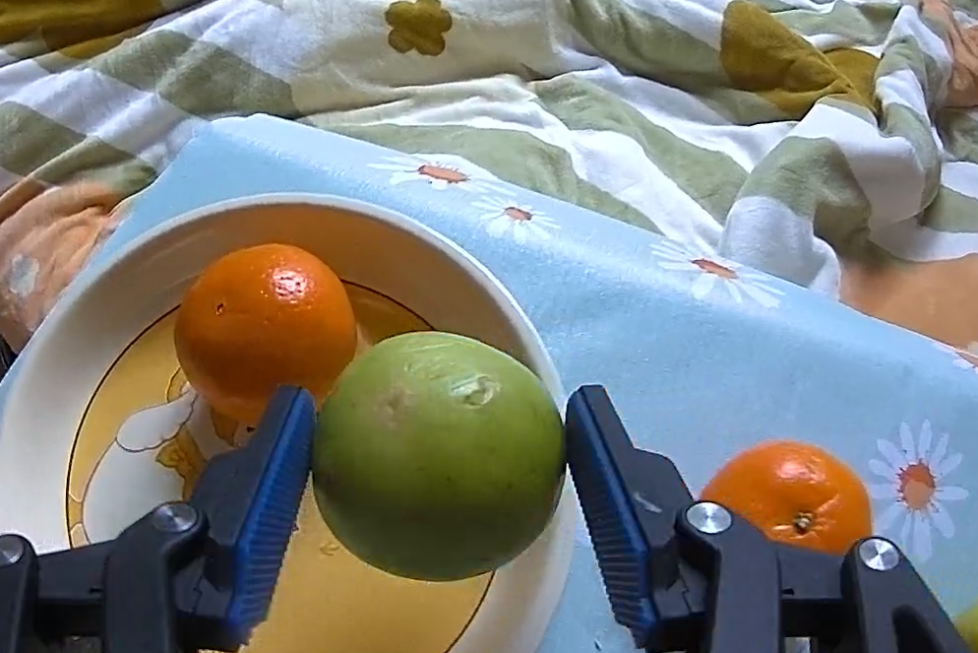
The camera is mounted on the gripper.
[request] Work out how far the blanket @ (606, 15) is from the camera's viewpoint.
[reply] Approximately 54 cm.
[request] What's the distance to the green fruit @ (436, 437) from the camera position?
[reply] Approximately 10 cm.
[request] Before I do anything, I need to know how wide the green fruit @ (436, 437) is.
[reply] Approximately 5 cm.
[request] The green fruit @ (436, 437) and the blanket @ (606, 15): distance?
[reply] Approximately 54 cm.
